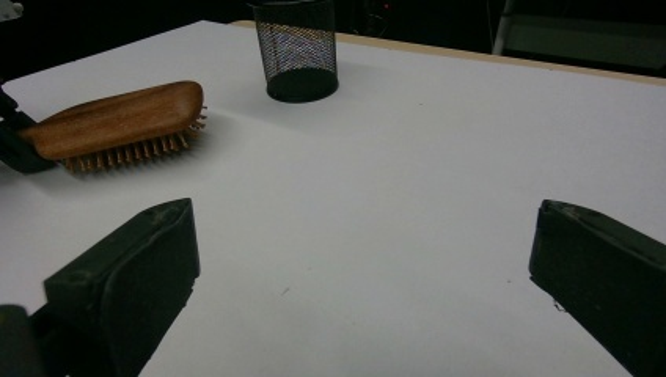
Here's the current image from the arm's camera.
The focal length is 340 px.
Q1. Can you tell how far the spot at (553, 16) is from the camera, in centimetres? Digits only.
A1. 134.3

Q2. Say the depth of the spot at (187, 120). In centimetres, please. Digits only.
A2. 26.9

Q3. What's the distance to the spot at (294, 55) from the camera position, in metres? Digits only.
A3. 0.334

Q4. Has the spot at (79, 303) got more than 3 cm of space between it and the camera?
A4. yes

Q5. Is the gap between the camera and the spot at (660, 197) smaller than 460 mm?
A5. yes

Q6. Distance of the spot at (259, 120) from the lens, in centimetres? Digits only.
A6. 34.2

